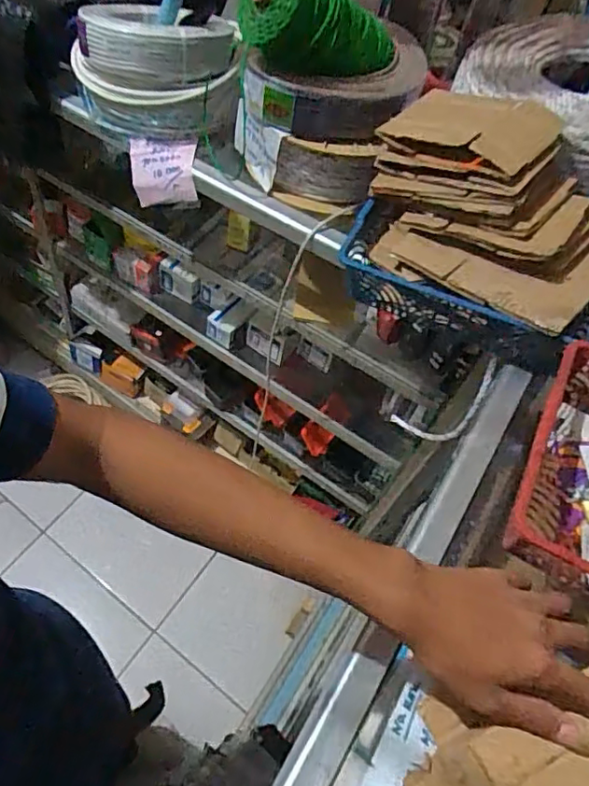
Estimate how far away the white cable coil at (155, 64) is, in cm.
89.5
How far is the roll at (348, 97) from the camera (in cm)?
78.2
